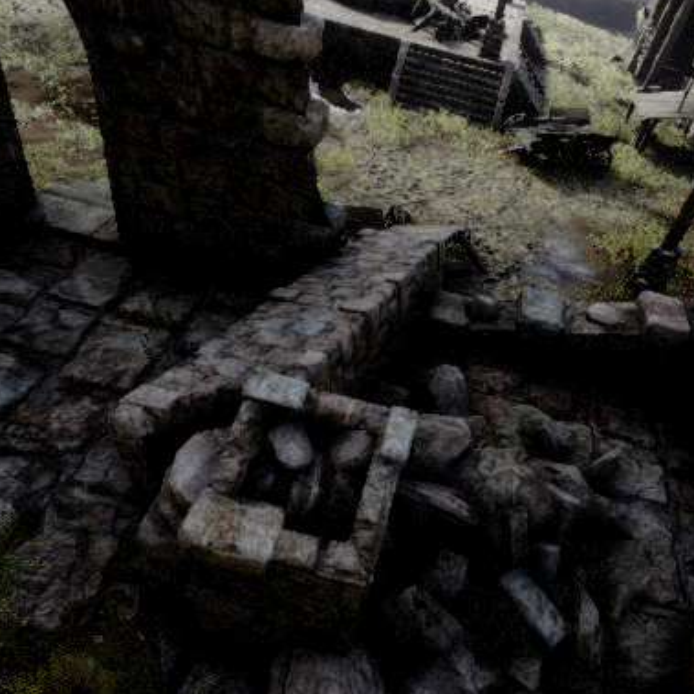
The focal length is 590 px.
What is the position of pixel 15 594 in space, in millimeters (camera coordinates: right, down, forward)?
(-2779, 2113, 5261)

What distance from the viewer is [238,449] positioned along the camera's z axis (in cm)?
441

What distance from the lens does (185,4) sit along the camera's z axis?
6739 mm

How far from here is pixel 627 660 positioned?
17.5 feet

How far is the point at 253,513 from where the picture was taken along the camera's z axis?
13.6 ft

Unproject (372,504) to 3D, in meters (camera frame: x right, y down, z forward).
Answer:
(0.20, 1.12, 4.12)

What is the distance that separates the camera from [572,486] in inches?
247

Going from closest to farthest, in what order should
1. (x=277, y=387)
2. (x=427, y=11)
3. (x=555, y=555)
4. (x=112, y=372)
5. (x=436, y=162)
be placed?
(x=277, y=387), (x=555, y=555), (x=112, y=372), (x=436, y=162), (x=427, y=11)

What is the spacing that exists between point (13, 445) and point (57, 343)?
5.24 ft

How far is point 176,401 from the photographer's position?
526cm

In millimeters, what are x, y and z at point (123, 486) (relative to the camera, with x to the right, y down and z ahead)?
(-2249, 1439, 6253)

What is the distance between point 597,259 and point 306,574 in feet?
42.6

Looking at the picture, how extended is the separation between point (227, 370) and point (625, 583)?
185 inches

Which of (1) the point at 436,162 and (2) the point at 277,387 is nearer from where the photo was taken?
(2) the point at 277,387

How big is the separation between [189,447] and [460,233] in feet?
31.5

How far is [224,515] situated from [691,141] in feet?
80.1

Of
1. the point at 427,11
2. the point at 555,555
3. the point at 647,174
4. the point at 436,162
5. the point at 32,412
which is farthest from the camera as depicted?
the point at 427,11

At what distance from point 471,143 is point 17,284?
14441 millimetres

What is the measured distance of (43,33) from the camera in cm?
2008

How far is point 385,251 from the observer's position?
8.49 m

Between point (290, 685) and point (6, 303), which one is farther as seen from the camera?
point (6, 303)

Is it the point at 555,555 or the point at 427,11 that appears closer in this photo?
the point at 555,555

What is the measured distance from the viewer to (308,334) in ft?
20.5
